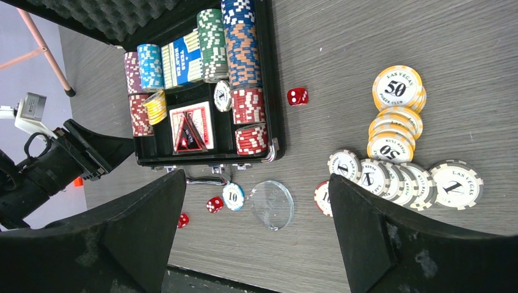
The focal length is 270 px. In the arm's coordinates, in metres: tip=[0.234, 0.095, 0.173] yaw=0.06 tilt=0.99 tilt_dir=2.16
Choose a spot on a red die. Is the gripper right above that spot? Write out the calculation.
Red die: pixel (297, 94)
Going straight down, the gripper lands at: (349, 155)
Gap right in the picture: about -0.054 m
Gap up in the picture: about 0.064 m
Picture right, in the arm's axes = (cos(yaw), sin(yaw)) = (cos(0.06), sin(0.06)) = (0.998, 0.060)
Picture up, in the arm's axes = (-sin(yaw), cos(yaw)) = (-0.060, 0.998)
Move = gap right * picture right + gap up * picture up = -0.054 * (0.998, 0.060) + 0.064 * (-0.060, 0.998) = (-0.058, 0.061) m
Goal = tip + move = (0.234, 0.095) + (-0.058, 0.061) = (0.176, 0.156) m
Distance to move = sqrt((-0.058)^2 + 0.061^2) = 0.084 m
Lined up (within 0.02 m)? 0.084 >= 0.02, so no
